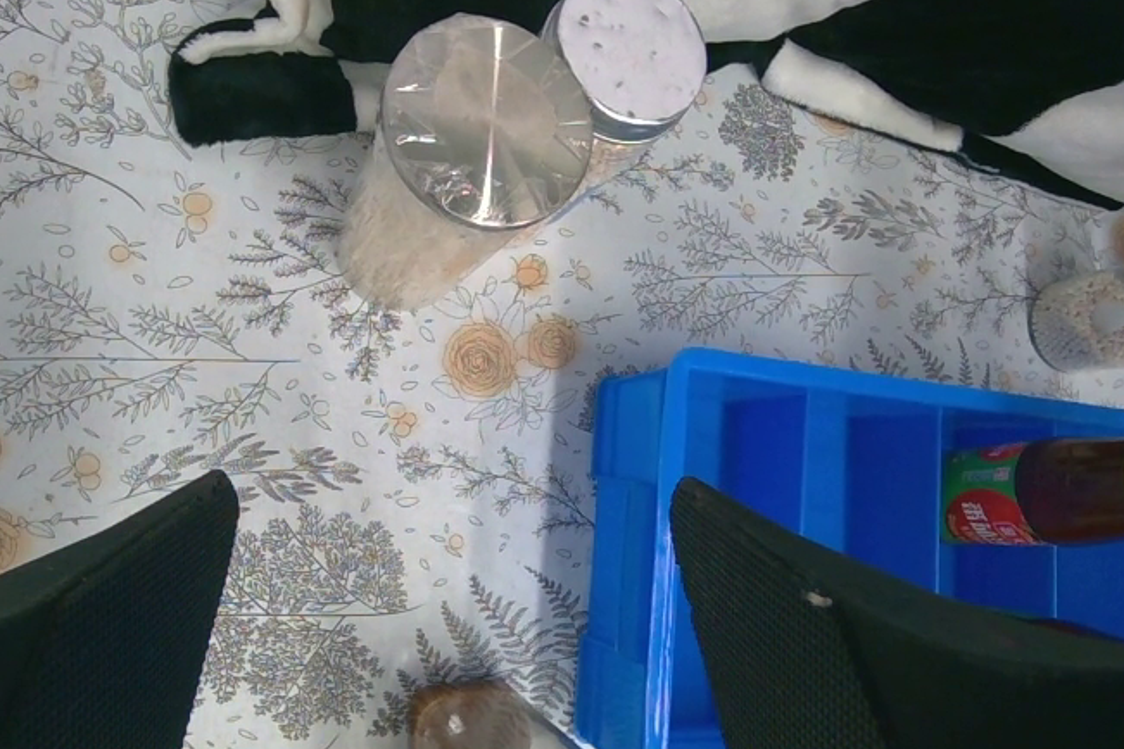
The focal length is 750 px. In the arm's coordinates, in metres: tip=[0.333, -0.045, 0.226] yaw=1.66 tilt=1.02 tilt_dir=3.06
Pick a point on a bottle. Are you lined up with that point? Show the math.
Bottle: pixel (1064, 492)
Going straight down, the gripper lands at: (337, 484)
Error right in the image ≈ 0.320 m
Error up in the image ≈ -0.002 m
Image right, in the arm's axes = (cos(yaw), sin(yaw)) = (cos(1.66), sin(1.66)) = (-0.089, 0.996)
Image up, in the arm's axes = (-sin(yaw), cos(yaw)) = (-0.996, -0.089)
Move = error right * image right + error up * image up = 0.320 * (-0.089, 0.996) + (-0.002) * (-0.996, -0.089) = (-0.026, 0.319) m
Target = tip + move = (0.333, -0.045) + (-0.026, 0.319) = (0.307, 0.274) m
Distance to move = sqrt((-0.026)^2 + 0.319^2) = 0.320 m
Lined up (within 0.02 m)? 0.320 >= 0.02, so no
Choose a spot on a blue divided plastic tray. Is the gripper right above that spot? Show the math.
Blue divided plastic tray: pixel (776, 458)
Going straight down, the gripper lands at: (337, 484)
Error right in the image ≈ 0.215 m
Error up in the image ≈ 0.015 m
Image right, in the arm's axes = (cos(yaw), sin(yaw)) = (cos(1.66), sin(1.66)) = (-0.089, 0.996)
Image up, in the arm's axes = (-sin(yaw), cos(yaw)) = (-0.996, -0.089)
Move = error right * image right + error up * image up = 0.215 * (-0.089, 0.996) + 0.015 * (-0.996, -0.089) = (-0.034, 0.213) m
Target = tip + move = (0.333, -0.045) + (-0.034, 0.213) = (0.299, 0.168) m
Distance to move = sqrt((-0.034)^2 + 0.213^2) = 0.216 m
Lined up (within 0.02 m)? 0.216 >= 0.02, so no
